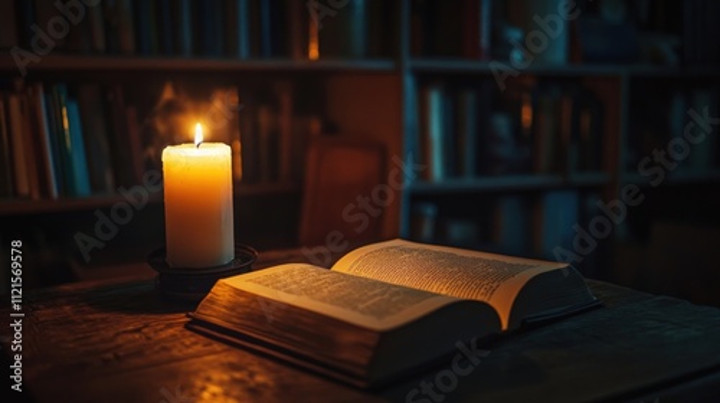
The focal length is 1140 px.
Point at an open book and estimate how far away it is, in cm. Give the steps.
Position in the image: (386, 308)
Opposite edges: (190, 325), (588, 291)
Size in the image = √((588 − 190)² + (325 − 291)²) = 399 px
Physical size ≈ 35.5 cm
Distance = focal length × physical size ÷ size in the image = 1140 × 35.5 ÷ 399 = 101.4 cm
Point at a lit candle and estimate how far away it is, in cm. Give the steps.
Position in the image: (198, 203)
Opposite edges: (198, 124), (199, 266)
Size in the image = √((199 − 198)² + (266 − 124)²) = 142 px
Physical size ≈ 13.9 cm
Distance = focal length × physical size ÷ size in the image = 1140 × 13.9 ÷ 142 = 111.6 cm
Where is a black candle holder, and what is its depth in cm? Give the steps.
Position in the image: (196, 275)
Opposite edges: (156, 281), (254, 262)
Size in the image = √((254 − 156)² + (281 − 262)²) = 100 px
Physical size ≈ 9.8 cm
Distance = focal length × physical size ÷ size in the image = 1140 × 9.8 ÷ 100 = 111.7 cm
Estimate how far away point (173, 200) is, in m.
1.116
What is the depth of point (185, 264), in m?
1.121
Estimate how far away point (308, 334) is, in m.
0.970
